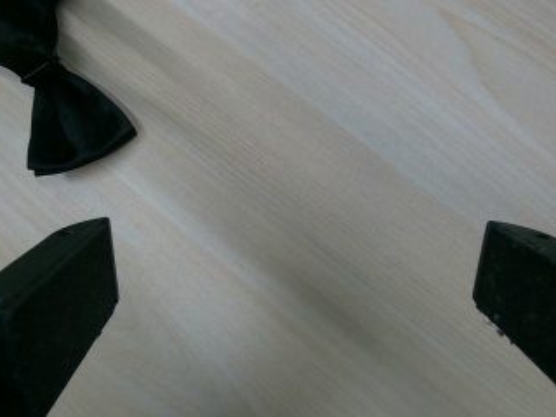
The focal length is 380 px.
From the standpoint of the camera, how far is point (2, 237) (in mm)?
172

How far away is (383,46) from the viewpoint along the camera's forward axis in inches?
6.72

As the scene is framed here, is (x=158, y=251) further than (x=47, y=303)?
Yes

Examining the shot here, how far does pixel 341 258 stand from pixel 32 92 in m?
0.166

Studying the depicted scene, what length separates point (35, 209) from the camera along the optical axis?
17.2 cm

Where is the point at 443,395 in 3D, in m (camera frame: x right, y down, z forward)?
(0.070, 0.079, 0.161)

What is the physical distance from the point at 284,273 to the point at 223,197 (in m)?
0.044

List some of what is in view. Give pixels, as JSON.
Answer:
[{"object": "bow tie", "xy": [58, 105]}]

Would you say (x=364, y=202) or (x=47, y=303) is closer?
(x=47, y=303)

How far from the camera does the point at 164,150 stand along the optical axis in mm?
172

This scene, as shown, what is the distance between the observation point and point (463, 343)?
163 millimetres

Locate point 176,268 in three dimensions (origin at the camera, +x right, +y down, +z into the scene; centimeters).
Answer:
(-4.6, 2.7, 16.9)

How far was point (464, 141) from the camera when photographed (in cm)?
16.7

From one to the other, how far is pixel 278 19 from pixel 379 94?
0.189ft

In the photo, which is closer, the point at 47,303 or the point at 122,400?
the point at 47,303

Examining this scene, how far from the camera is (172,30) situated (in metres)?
0.175

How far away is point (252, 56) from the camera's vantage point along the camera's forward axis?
173 millimetres

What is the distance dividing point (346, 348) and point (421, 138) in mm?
97
